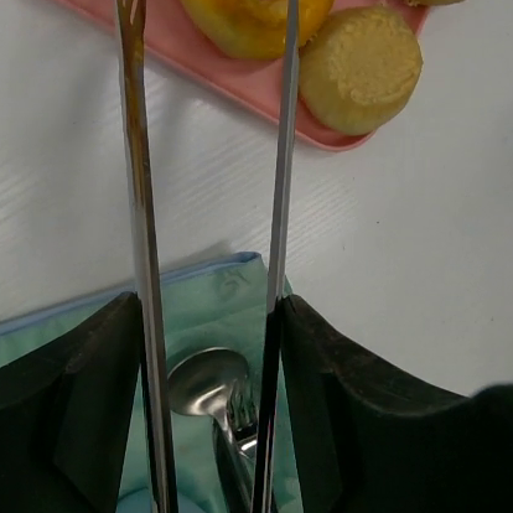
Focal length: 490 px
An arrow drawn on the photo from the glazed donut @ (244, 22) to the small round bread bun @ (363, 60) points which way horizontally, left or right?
Right.
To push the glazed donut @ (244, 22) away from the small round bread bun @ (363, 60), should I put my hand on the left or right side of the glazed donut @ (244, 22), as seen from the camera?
Right.
